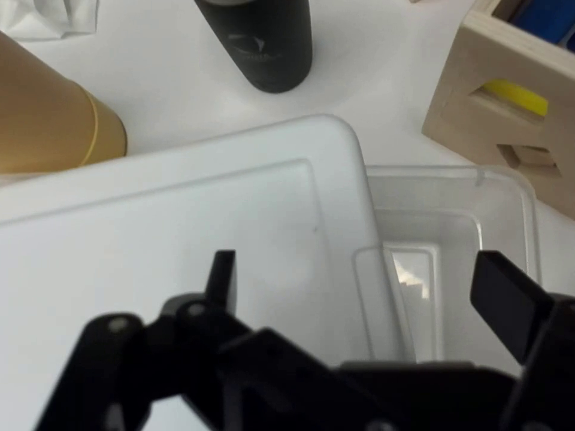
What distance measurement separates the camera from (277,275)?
0.191 metres

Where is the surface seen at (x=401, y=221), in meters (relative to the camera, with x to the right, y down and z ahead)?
(0.081, 0.004, 0.317)

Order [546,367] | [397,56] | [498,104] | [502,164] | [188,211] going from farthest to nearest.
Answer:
[397,56] > [502,164] > [498,104] > [188,211] > [546,367]

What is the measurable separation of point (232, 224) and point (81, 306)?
0.264ft

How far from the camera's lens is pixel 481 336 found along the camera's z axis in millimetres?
284

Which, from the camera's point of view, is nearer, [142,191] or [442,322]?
[142,191]

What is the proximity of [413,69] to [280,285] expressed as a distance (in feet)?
0.776

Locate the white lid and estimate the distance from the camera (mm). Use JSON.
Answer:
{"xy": [243, 209], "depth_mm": 198}

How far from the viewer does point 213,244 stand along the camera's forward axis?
198 millimetres

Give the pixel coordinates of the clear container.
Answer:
(506, 192)

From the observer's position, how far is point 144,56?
1.277ft

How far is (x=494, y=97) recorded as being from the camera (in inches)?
9.50

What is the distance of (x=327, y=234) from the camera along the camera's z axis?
190 mm

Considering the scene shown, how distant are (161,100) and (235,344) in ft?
1.072

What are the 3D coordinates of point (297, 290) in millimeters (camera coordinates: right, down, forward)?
(4, 32, 188)

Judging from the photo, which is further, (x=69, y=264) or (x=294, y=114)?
(x=294, y=114)

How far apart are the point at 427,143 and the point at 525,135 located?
0.087 m

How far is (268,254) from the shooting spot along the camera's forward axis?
0.633 feet

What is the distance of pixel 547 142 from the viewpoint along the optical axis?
246mm
